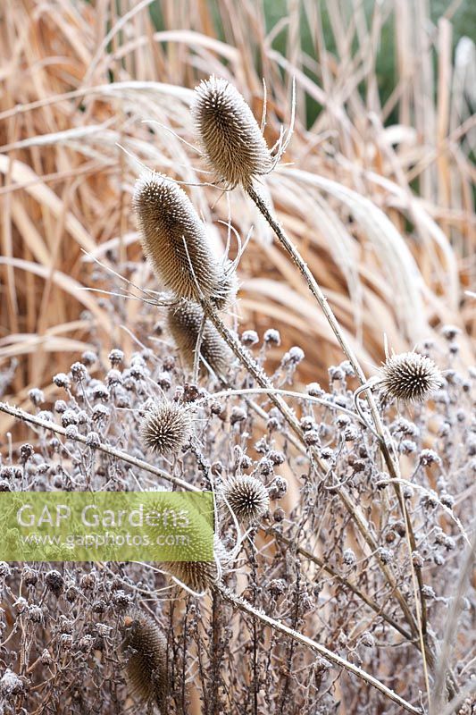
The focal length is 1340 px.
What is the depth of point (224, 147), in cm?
71.3
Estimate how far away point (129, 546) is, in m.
0.768
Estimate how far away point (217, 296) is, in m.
0.741
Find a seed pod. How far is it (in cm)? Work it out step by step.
Location: (175, 239)
Endpoints: (144, 173), (207, 298)
Span in the image = √((207 − 144)² + (298 − 173)²) = 140 px
True span ≈ 7.6 cm
Distance from the camera = focal length × true span / span in the image = 1340 × 7.6 / 140 = 72.7 cm
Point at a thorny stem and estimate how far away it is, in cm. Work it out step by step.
Location: (371, 399)
Endpoints: (253, 188), (428, 692)
Span in the image = √((428 − 253)² + (692 − 188)²) = 534 px
True span ≈ 28.4 cm
Distance from the camera = focal length × true span / span in the image = 1340 × 28.4 / 534 = 71.3 cm
